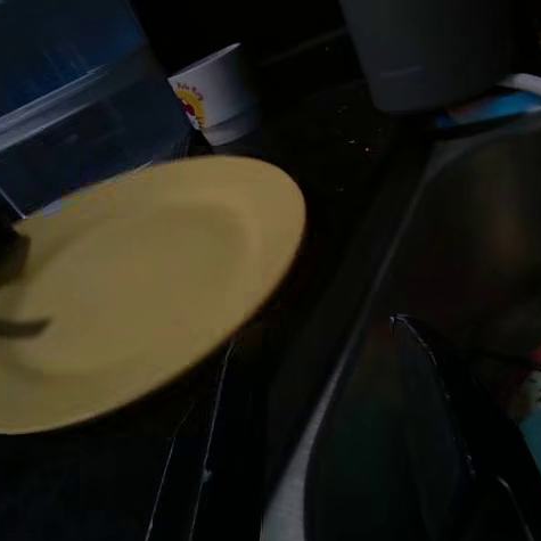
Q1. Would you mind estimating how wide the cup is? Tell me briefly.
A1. 7.3 cm

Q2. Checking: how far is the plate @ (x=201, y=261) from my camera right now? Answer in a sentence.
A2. I'd say 24.0 cm.

